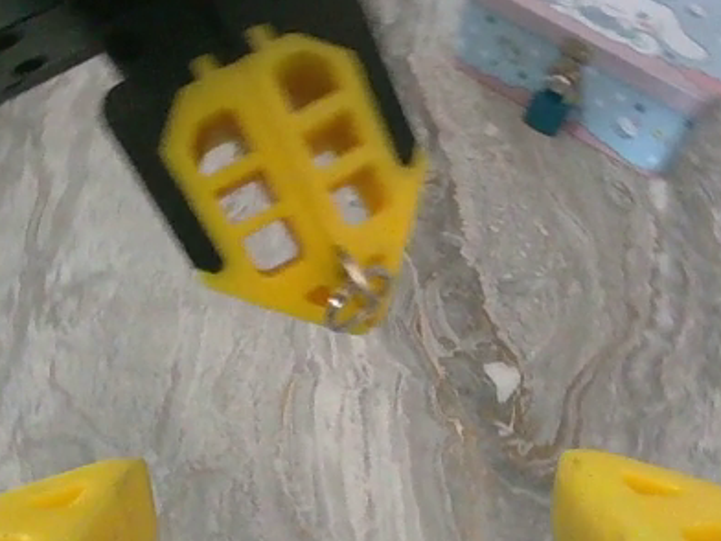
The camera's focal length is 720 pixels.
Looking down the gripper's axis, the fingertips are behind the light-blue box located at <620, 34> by 36.9 cm.
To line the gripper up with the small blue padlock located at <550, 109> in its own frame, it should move 13.0 cm to the right and 7.0 cm down.
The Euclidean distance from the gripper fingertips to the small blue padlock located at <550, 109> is 40.9 cm.
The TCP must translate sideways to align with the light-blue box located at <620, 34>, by 16.3 cm to the right.
